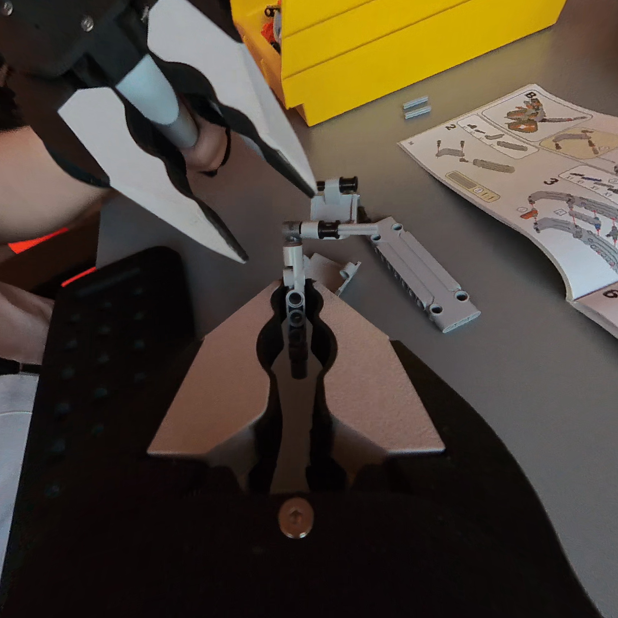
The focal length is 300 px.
<question>Estimate the distance from the camera to the grey holed beam near (x=295, y=311).
Options: 23.3 cm | 16.5 cm | 33.0 cm | 11.7 cm</question>
<answer>11.7 cm</answer>
<question>Estimate how far the black pin near (x=348, y=184) lies from the grey holed beam near (x=295, y=311) in the physical scene.
Options: 3.3 cm | 7.1 cm | 15.3 cm</question>
<answer>7.1 cm</answer>
<question>depth from camera for the black pin near (x=348, y=184)
Options: 7.5 cm | 53.6 cm | 27.8 cm | 14.4 cm</question>
<answer>14.4 cm</answer>
<question>How far is the dark table near (x=523, y=396) from where the picture was taken?
Options: 7.6 cm | 2.1 cm | 14.5 cm | 4.0 cm</question>
<answer>14.5 cm</answer>
<question>Now find how far the long grey panel near (x=419, y=277) is from the spot at pixel (x=542, y=24).
Options: 97.9 cm | 169.9 cm | 56.5 cm | 32.6 cm</question>
<answer>32.6 cm</answer>
